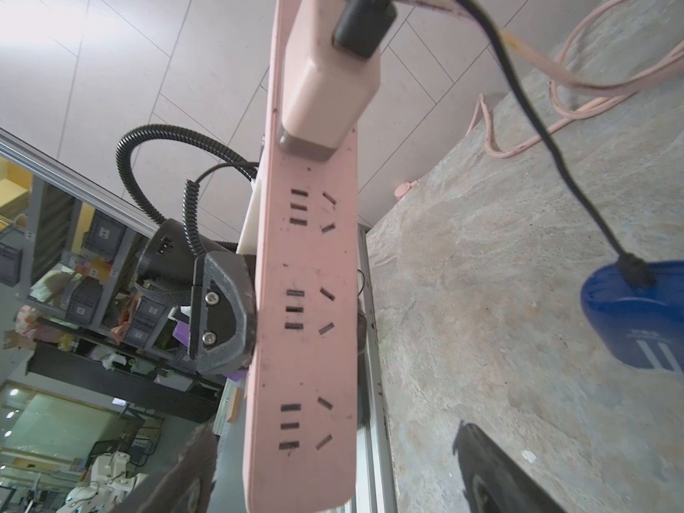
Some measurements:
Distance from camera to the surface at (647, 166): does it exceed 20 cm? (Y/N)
Y
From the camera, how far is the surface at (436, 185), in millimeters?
I'd say 470 mm.
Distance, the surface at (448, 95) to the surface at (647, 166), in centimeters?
Around 33.4 cm.
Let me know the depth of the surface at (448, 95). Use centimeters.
Looks like 50.9 cm.
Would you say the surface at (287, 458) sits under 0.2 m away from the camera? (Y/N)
Y
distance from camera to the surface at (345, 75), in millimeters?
Close to 98 mm.
